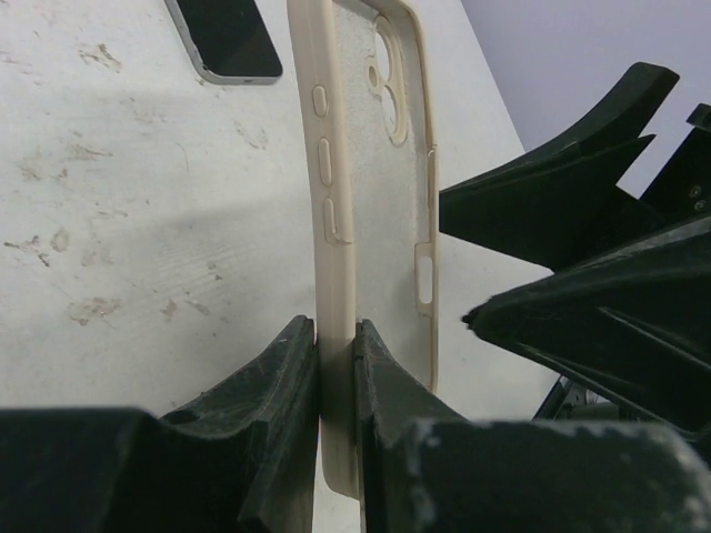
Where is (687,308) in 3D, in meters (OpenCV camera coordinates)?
(0.096, 0.012, 0.139)

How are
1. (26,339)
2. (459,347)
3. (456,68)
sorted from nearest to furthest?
(26,339), (459,347), (456,68)

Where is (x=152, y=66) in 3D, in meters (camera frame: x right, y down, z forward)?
(-0.113, -0.111, 0.266)

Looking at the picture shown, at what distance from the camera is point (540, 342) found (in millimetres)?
149

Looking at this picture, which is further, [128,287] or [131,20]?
[131,20]

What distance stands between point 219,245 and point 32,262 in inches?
3.55

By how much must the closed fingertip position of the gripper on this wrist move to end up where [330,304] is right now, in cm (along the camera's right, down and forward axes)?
(0.0, -0.9, -2.6)

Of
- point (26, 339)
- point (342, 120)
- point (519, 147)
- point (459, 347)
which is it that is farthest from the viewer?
point (519, 147)

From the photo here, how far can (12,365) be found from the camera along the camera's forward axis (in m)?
0.177

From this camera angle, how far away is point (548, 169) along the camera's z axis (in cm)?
20.6

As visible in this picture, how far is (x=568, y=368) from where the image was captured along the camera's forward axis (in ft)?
0.500

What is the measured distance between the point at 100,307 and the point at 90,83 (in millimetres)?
113

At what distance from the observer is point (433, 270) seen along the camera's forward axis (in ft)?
0.615

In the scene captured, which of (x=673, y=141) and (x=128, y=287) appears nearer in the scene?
(x=128, y=287)

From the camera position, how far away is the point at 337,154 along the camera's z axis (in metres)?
0.116

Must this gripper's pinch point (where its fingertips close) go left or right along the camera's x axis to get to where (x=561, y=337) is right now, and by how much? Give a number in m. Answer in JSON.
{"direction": "right", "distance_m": 0.070}

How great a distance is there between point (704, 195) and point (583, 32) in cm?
58.3

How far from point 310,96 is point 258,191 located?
187 millimetres

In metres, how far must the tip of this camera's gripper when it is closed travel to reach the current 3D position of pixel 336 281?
0.031

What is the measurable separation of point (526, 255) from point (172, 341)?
0.567 feet

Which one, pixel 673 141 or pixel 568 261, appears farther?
pixel 673 141

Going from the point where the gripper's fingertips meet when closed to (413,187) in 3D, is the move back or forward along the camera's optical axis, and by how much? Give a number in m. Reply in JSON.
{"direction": "forward", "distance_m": 0.025}

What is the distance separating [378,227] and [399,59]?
0.060 meters

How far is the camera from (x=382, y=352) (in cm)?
11.1

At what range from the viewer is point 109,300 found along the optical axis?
0.210 m

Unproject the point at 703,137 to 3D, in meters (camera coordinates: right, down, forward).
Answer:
(0.144, -0.053, 0.198)

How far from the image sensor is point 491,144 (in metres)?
0.608
